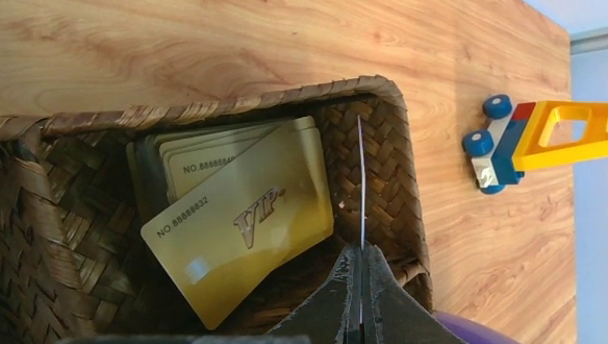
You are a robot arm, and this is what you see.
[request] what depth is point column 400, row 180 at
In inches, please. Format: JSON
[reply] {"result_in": 8.6}
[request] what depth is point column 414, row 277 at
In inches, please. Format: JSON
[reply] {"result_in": 8.5}
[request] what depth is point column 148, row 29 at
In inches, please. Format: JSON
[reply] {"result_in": 8.4}
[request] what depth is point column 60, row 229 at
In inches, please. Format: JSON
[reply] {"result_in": 4.3}
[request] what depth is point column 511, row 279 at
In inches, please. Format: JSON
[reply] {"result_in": 19.8}
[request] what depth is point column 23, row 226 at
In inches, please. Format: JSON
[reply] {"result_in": 4.8}
